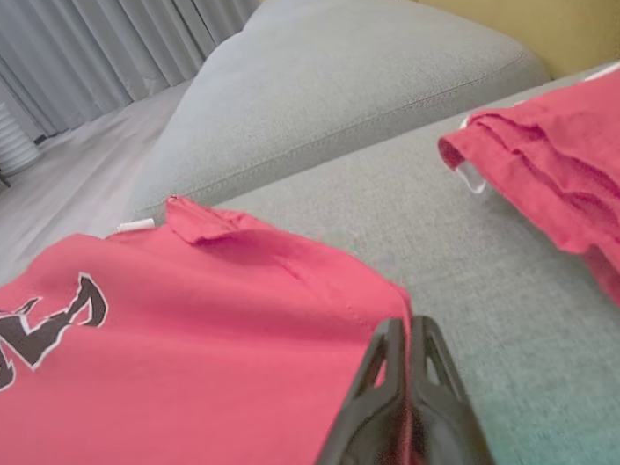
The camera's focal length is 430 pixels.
Which object, the surface at (528, 176) or the surface at (287, 150), has more distance to the camera?

The surface at (287, 150).

At what distance from the camera does the surface at (577, 412) appear, in millimetres?

104 millimeters.

Of the surface at (548, 225) and the surface at (30, 131), which has the smaller depth?

The surface at (548, 225).

Who's farther from the camera here, the surface at (177, 29) or the surface at (20, 214)?

The surface at (177, 29).

If I drew a straight line from the surface at (577, 412) to the surface at (548, 225), how long would it be, in millimetres?

63 millimeters.

Measure how far the surface at (177, 29) and the surface at (30, 131) are from each other. (Unit: millimetres)

1329 millimeters.

